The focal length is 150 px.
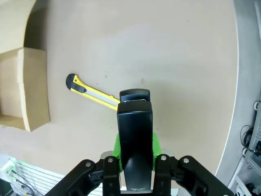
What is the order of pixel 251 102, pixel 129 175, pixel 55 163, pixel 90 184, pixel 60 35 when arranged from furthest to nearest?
pixel 251 102 > pixel 55 163 > pixel 60 35 > pixel 129 175 > pixel 90 184

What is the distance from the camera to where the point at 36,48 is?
1.027 ft

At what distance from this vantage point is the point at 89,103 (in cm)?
32.4

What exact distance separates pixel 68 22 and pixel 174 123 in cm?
33.6

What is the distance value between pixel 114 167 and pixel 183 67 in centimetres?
25.3

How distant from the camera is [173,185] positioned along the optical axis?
13.11 inches

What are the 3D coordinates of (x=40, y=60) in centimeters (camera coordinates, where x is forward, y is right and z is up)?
(28.8, -21.0, 9.3)

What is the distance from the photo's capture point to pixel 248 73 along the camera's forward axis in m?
1.00

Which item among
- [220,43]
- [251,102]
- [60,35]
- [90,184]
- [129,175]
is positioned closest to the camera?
[90,184]

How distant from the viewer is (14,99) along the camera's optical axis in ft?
1.15

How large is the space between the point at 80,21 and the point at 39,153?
15.51 inches

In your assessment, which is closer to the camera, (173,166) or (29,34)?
(173,166)

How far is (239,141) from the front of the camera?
3.705 feet

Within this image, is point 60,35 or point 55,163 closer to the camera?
point 60,35

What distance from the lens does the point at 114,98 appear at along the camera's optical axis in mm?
311

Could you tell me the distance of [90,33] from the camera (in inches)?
11.53

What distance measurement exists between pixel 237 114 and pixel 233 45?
1.13 meters

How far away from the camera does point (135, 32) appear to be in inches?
11.14

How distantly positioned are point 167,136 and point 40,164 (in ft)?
1.33

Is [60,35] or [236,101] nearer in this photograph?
[60,35]

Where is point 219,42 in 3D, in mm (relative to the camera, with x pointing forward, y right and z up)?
(264, 194, 129)

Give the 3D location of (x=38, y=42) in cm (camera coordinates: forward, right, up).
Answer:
(30.9, -23.8, 15.0)

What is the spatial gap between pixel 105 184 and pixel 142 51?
26.2 centimetres
